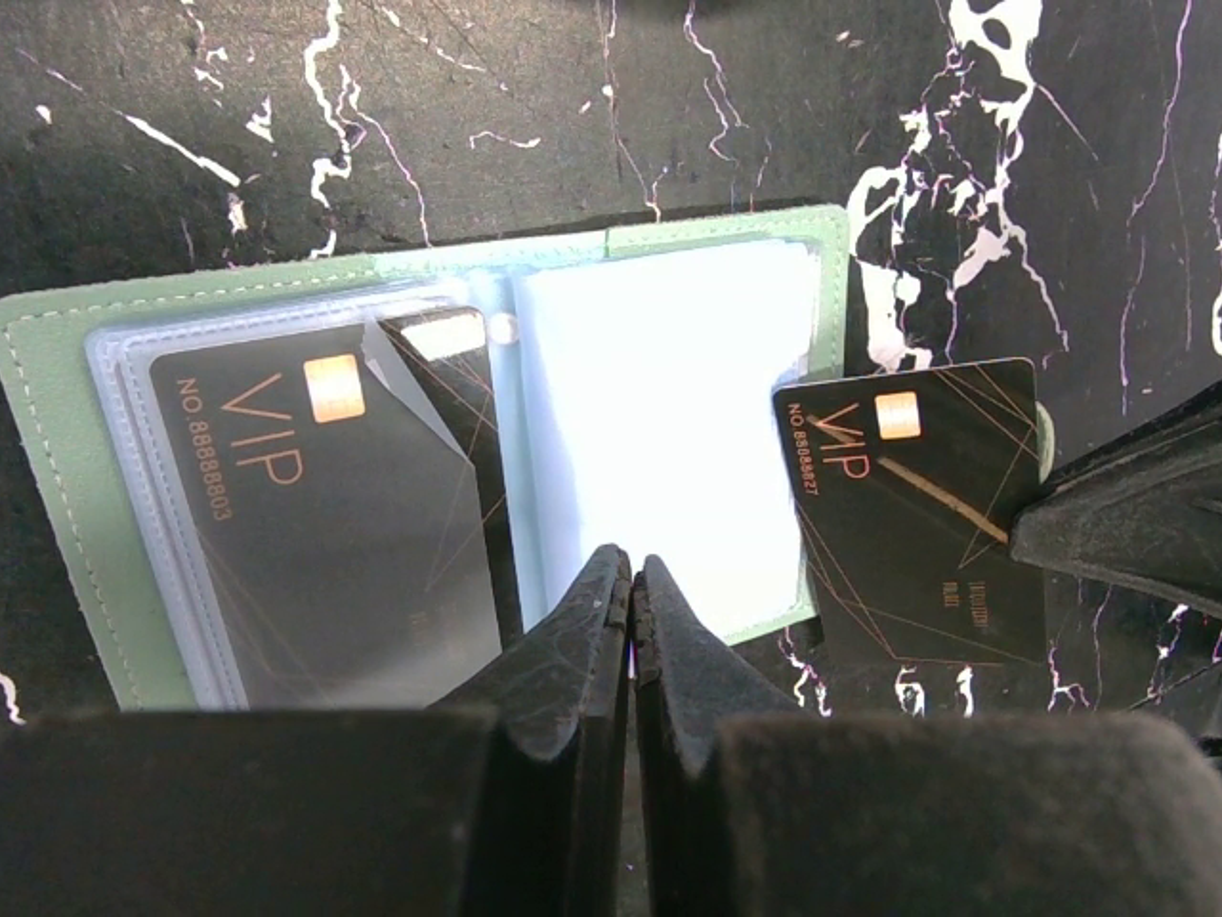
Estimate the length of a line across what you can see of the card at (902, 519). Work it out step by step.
Real size ~ 4.8 cm
Endpoints: (801, 528), (1016, 511)
Size in the image = sqrt((1016 - 801)**2 + (528 - 511)**2) = 216 px
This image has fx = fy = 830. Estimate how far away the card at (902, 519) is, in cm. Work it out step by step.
Distance = focal length * real size / size in the image = 830 * 4.8 / 216 = 18.4 cm
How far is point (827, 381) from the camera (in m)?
0.181
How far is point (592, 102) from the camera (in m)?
0.154
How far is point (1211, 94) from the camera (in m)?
0.221
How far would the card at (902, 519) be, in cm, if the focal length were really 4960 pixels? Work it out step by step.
Distance = focal length * real size / size in the image = 4960 * 4.8 / 216 = 110.2 cm
